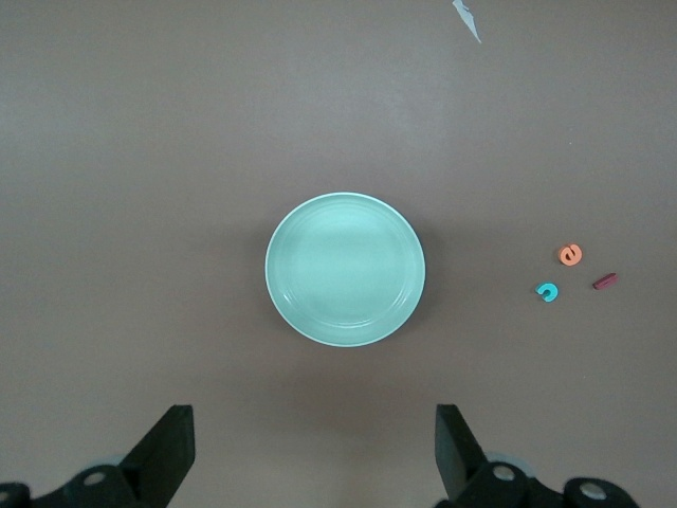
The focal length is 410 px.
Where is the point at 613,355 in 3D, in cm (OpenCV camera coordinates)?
(35.7, 12.7, 53.5)

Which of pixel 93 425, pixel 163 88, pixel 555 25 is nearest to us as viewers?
pixel 555 25

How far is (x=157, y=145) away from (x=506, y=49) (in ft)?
1.411

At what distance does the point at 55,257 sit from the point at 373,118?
1.517 feet

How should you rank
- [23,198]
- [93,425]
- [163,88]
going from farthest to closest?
[93,425] > [23,198] > [163,88]

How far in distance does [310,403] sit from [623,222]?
0.468 meters

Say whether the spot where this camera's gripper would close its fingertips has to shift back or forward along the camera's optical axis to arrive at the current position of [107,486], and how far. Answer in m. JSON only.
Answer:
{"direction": "back", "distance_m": 0.064}

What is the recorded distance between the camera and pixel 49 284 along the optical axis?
1.840ft

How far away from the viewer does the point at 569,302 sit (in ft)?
1.712

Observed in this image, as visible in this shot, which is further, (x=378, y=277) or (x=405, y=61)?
(x=378, y=277)

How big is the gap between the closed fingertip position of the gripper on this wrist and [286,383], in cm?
43.0

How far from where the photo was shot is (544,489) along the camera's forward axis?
0.106 m

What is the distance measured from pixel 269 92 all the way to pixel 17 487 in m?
0.462

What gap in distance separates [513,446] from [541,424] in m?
0.049

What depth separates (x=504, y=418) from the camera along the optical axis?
56.5 cm

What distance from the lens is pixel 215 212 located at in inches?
20.63

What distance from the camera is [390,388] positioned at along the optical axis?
565mm

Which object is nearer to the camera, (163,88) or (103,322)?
(163,88)

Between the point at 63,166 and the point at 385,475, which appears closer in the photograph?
the point at 63,166

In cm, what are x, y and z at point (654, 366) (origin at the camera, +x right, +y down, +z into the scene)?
(41.1, 14.2, 53.4)

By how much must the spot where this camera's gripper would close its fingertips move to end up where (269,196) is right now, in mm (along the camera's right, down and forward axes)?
(-81, -140, 351)

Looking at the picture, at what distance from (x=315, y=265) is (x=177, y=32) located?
321mm

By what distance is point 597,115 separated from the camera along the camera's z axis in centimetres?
46.9

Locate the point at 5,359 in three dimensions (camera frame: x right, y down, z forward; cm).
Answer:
(-49.0, 14.7, 59.3)

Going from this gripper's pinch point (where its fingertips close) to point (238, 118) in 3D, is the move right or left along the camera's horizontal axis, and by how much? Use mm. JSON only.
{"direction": "left", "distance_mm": 115}

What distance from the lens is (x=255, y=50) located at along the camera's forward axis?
1.562ft

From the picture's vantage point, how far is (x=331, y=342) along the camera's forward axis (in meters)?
0.528
